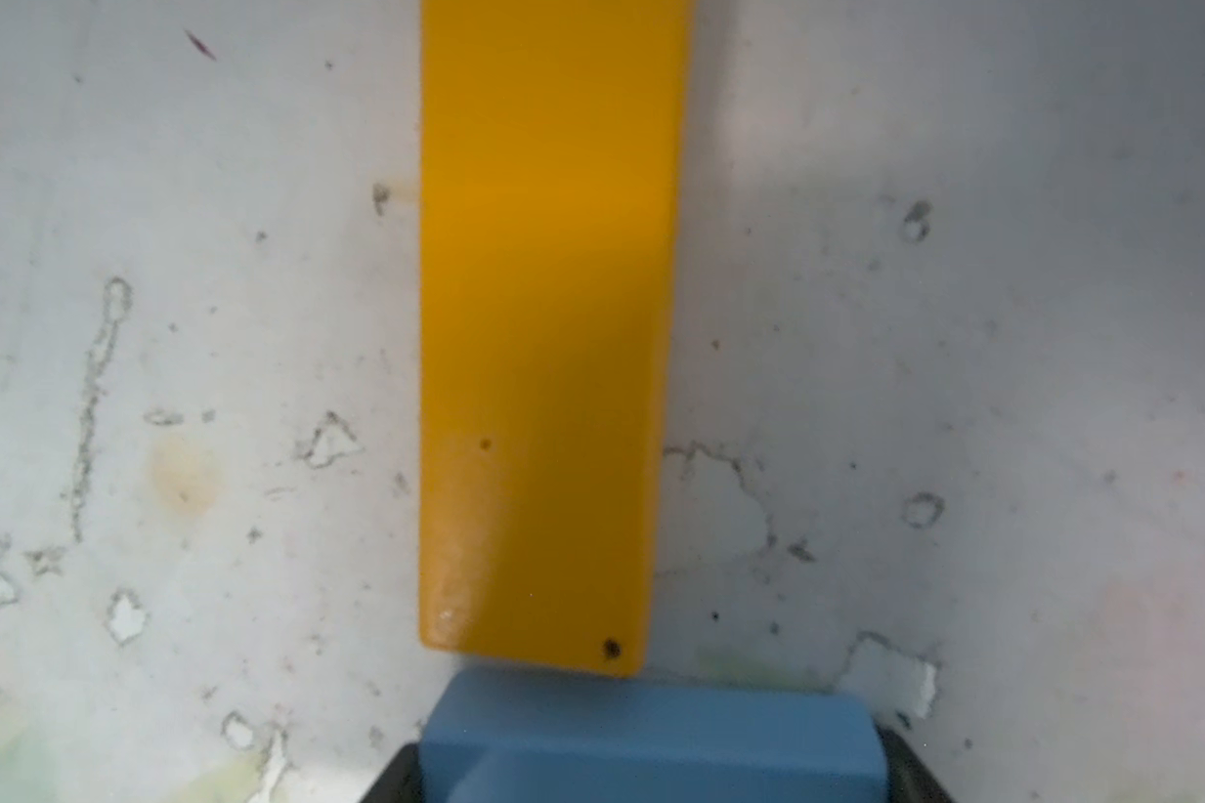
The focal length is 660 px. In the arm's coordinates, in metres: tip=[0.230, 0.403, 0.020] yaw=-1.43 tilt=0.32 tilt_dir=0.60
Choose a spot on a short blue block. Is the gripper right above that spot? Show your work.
Short blue block: pixel (648, 795)
Going straight down, the gripper lands at: (628, 757)
Error right in the image ≈ 0.004 m
Error up in the image ≈ 0.007 m (measured in the arm's xy plane; from this camera angle, the point appears below the landing spot)
Image right, in the arm's axes = (cos(yaw), sin(yaw)) = (cos(-1.43), sin(-1.43)) = (0.140, -0.990)
Image up, in the arm's axes = (-sin(yaw), cos(yaw)) = (0.990, 0.140)
Move = error right × image right + error up × image up = 0.004 × (0.140, -0.990) + 0.007 × (0.990, 0.140) = (0.007, -0.003) m
New position = tip + move = (0.230, 0.403) + (0.007, -0.003) = (0.237, 0.400) m
Distance to move = √(0.007² + (-0.003)²) = 0.008 m
Lined up (within 0.02 m)? 0.008 < 0.02, so yes
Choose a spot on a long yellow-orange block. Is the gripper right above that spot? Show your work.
Long yellow-orange block: pixel (552, 216)
Going straight down, the gripper lands at: (628, 757)
Error right in the image ≈ -0.007 m
Error up in the image ≈ 0.071 m
Image right, in the arm's axes = (cos(yaw), sin(yaw)) = (cos(-1.43), sin(-1.43)) = (0.140, -0.990)
Image up, in the arm's axes = (-sin(yaw), cos(yaw)) = (0.990, 0.140)
Move = error right × image right + error up × image up = -0.007 × (0.140, -0.990) + 0.071 × (0.990, 0.140) = (0.069, 0.017) m
New position = tip + move = (0.230, 0.403) + (0.069, 0.017) = (0.299, 0.420) m
Distance to move = √(0.069² + 0.017²) = 0.071 m
Lined up (within 0.02 m)? 0.071 ≥ 0.02, so no
